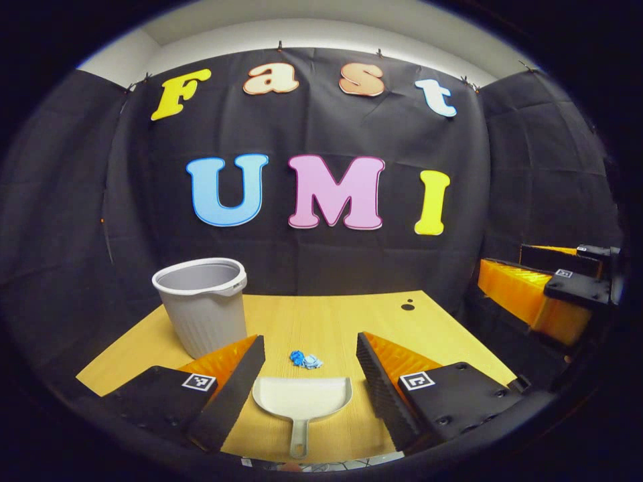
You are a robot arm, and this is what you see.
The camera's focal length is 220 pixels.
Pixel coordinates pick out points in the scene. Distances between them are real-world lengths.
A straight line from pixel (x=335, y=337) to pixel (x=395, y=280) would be 38.3 cm long.
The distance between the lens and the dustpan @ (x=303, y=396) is 31.3 cm.
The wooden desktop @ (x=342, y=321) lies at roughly 62.2 cm from the camera.
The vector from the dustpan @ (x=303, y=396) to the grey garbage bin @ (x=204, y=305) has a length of 28.4 cm.
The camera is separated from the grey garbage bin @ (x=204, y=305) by 34.7 cm.
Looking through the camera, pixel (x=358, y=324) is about 60.6 cm away.
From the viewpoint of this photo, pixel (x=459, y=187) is 72.3 cm away.
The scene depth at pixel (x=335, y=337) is 54.0 cm.
